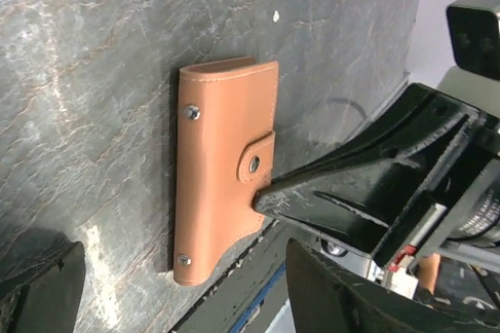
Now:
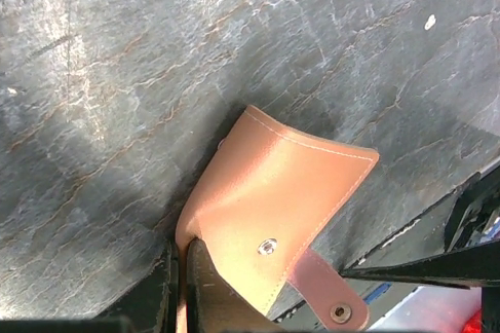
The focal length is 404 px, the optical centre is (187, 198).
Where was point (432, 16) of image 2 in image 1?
[276, 12]
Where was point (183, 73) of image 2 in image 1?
[115, 5]
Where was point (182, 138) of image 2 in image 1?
[117, 69]
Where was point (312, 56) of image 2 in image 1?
[205, 19]
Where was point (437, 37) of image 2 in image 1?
[282, 30]
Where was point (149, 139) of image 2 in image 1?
[91, 62]
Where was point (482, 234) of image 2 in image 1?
hidden
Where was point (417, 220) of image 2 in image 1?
hidden
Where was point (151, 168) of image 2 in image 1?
[93, 93]
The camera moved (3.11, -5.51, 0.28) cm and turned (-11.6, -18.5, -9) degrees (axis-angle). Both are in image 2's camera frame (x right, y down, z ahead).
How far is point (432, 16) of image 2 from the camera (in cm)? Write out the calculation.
Same point in image 1: (276, 12)
Lens distortion: small
Corrected for the turn = (276, 12) rotated by (11.6, 18.5, 9) degrees = (501, -108)
Shift in y = -108 - 16 = -124 px
Pixels from centre = -108 - 198 = -306 px
Depth = (focal length * move down - pixels from centre * move ahead) / shift = (404 * (-5.51) - (-306) * 0.28) / (-124) = (-2226.04 - (-85.68)) / (-124) = -2140.36 / (-124) = 17.3 cm
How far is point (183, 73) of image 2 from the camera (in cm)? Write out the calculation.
Same point in image 1: (115, 5)
Lens distortion: small
Corrected for the turn = (115, 5) rotated by (11.6, 18.5, 9) degrees = (289, -110)
Shift in y = -110 - 73 = -183 px
Pixels from centre = -110 - 198 = -308 px
Depth = (focal length * move down - pixels from centre * move ahead) / shift = (404 * (-5.51) - (-308) * 0.28) / (-183) = (-2226.04 - (-86.24)) / (-183) = -2139.8 / (-183) = 11.7 cm
